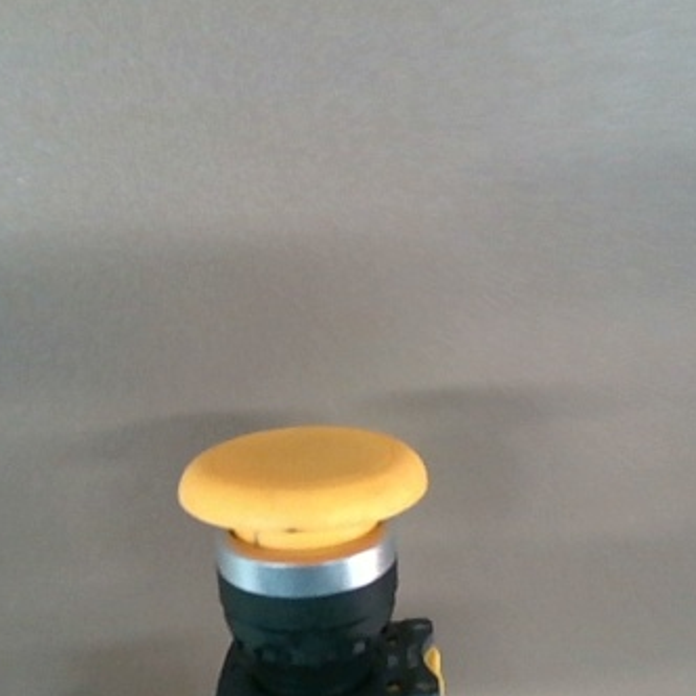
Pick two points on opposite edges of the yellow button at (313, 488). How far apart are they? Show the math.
True size ~ 3.9 cm
Edge pixels: (179, 488), (426, 488)
Size in pixels = 426 - 179 = 247 px
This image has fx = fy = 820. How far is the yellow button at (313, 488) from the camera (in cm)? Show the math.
Depth = focal length * true size / size in pixels = 820 * 3.9 / 247 = 12.9 cm
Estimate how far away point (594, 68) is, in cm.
16.2
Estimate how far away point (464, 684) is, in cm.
20.9
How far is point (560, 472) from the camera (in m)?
0.19
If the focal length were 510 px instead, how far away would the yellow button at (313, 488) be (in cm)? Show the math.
Depth = focal length * true size / size in pixels = 510 * 3.9 / 247 = 8.1 cm
